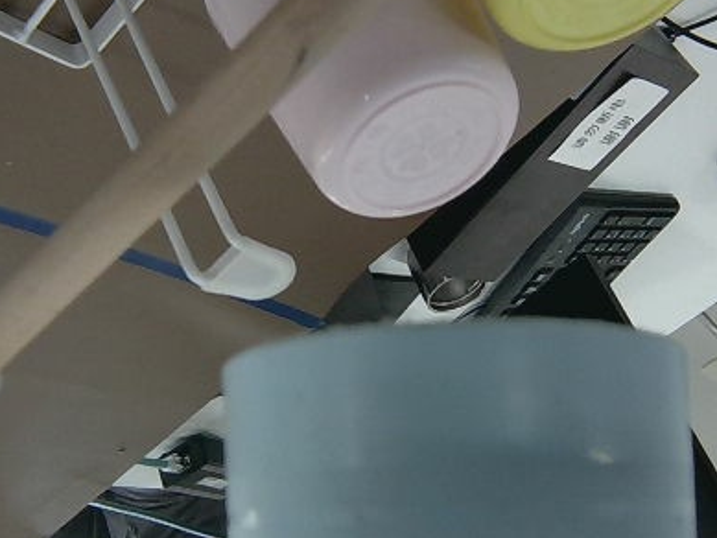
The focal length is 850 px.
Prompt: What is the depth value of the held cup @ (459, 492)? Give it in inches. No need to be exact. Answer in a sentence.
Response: The range from the camera to the held cup @ (459, 492) is 4in.

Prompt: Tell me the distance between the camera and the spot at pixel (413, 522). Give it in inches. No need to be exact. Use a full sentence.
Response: The distance between the camera and the spot at pixel (413, 522) comes out to 4in.

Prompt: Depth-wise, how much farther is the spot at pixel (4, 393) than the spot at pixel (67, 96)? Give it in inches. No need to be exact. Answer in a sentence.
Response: The distance from the camera to the spot at pixel (4, 393) exceeds that to the spot at pixel (67, 96) by 6in.

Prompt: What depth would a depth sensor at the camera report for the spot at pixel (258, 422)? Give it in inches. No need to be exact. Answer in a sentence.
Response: In this image, the depth of the spot at pixel (258, 422) is roughly 5in.

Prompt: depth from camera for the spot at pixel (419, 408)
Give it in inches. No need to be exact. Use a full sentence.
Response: The distance between the camera and the spot at pixel (419, 408) comes out to 4in.

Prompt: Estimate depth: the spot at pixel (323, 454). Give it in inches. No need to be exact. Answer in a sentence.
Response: The spot at pixel (323, 454) appears at a camera distance of 4in.

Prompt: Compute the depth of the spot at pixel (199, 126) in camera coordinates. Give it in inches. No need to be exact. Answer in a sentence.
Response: The z-distance from the camera to the spot at pixel (199, 126) is 6in.

